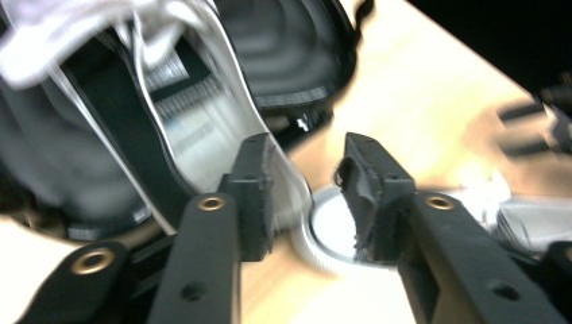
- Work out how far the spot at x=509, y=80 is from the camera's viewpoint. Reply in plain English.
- Estimated at 18.7 in.
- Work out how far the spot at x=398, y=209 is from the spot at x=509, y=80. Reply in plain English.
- They're about 21.2 in apart.
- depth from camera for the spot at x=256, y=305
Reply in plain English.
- About 10.1 in.
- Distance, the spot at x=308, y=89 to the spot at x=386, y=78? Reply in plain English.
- 8.0 in
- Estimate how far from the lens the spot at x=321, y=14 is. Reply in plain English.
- Estimated at 10.0 in.
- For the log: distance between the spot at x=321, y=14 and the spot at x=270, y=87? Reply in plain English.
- I'd say 3.2 in.
